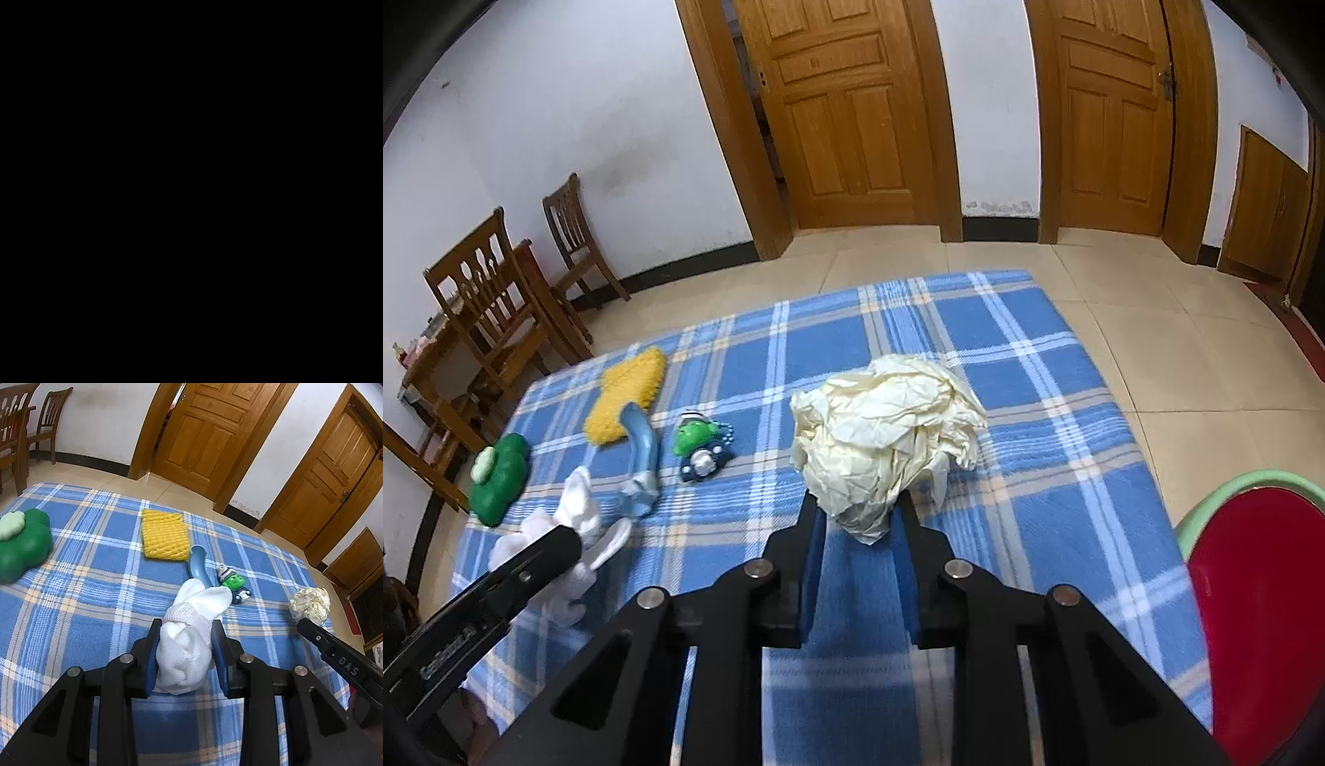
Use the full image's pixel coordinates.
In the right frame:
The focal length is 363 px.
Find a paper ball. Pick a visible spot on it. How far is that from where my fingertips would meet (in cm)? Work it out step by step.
Where the fingertips would meet: pixel (858, 509), depth ≈ 12.9 cm
Paper ball: pixel (890, 437), depth ≈ 10.3 cm
Ahead = object depth - fingertip depth = 10.3 - 12.9 = -2.6 cm
Right of the fingertips ≈ 0.9 cm
Down from the fingertips ≈ -2.9 cm
Distance = sqrt(ahead^2 + right^2 + down^2) = sqrt((-2.6)^2 + 0.9^2 + (-2.9)^2) = 4.0 cm
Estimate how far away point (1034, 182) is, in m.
1.148
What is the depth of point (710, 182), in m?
1.345
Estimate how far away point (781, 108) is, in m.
1.277
